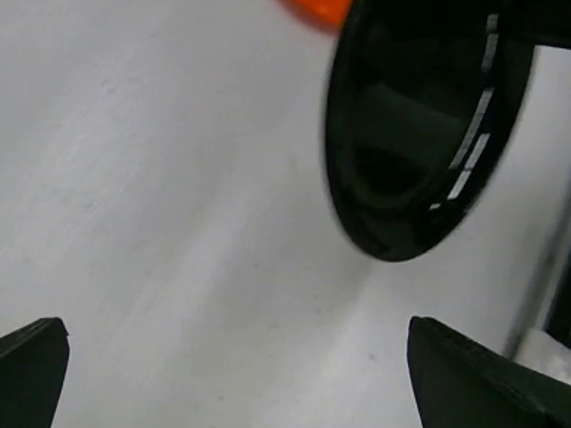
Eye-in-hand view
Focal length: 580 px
Find the depth of point (190, 222).
Looks like 43.4cm.

Depth estimate for point (329, 129), please.
Around 20.4cm.

does point (244, 138) sit closer to the lens than point (539, 203) does
yes

Determine the additional camera distance of point (172, 189) over point (517, 22).
That's about 15.8cm.

How far does point (228, 355) lie from the point of view of this shot?
42.2cm, roughly.

Now find how far point (517, 22) is from point (228, 355).
About 28.4cm apart.

How far does point (539, 203) sit from point (172, 189)?
Just about 35.8cm.

